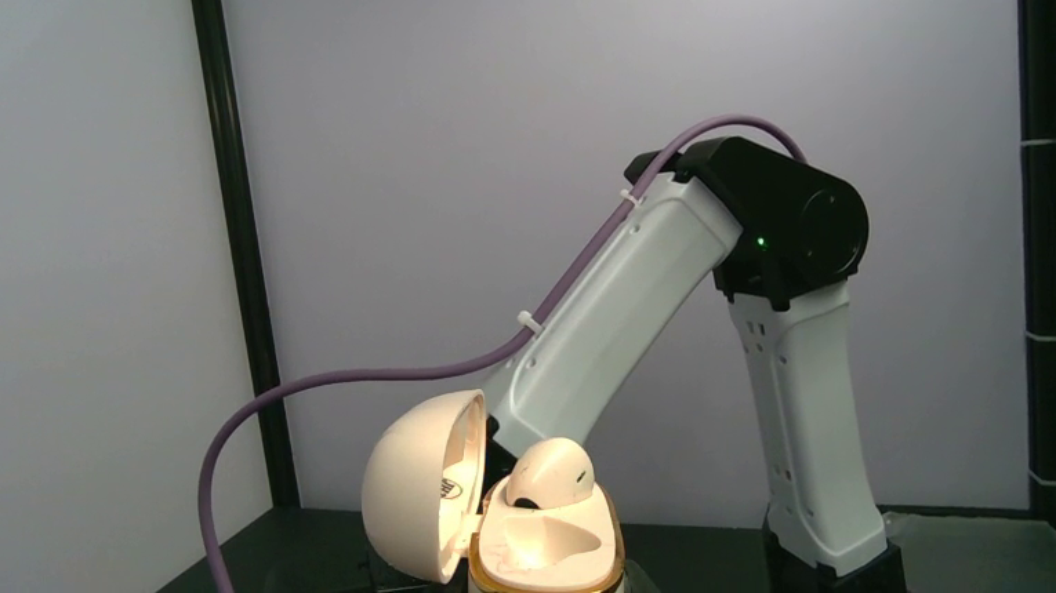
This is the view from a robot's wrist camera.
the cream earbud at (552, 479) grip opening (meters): 0.041
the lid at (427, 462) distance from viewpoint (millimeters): 270
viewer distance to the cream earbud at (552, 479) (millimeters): 279
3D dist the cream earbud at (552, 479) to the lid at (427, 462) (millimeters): 58
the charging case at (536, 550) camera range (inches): 10.3
